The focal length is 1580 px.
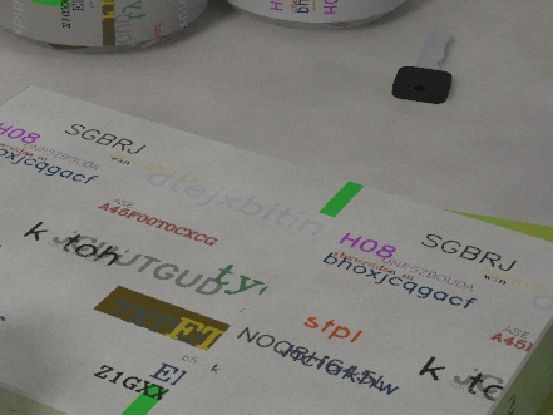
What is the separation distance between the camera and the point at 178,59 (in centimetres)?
56.2

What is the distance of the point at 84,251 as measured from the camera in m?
0.405

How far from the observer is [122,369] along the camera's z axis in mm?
365

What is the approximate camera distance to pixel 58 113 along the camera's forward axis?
1.525 feet

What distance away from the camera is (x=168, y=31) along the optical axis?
565 mm

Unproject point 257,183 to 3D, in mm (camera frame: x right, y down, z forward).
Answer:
(-5, -7, 436)

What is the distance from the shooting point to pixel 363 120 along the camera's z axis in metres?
0.529

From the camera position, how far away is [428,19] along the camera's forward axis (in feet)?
1.954

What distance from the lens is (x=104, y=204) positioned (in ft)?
1.390

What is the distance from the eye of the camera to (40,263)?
0.399m
